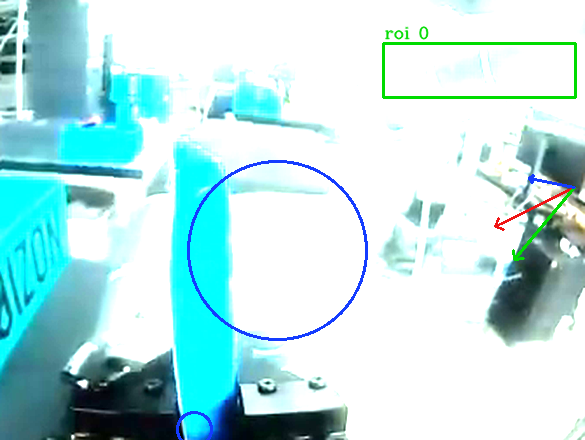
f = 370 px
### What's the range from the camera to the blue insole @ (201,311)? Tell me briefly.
Approximately 0.08 metres.

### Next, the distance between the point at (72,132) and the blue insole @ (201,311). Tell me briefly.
About 1.45 metres.

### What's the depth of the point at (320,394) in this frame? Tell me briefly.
0.08 metres from the camera.

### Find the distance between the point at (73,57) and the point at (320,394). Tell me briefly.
About 1.75 metres.

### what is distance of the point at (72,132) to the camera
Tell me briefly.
1.22 metres from the camera.

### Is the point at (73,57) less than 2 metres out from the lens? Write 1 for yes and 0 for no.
1

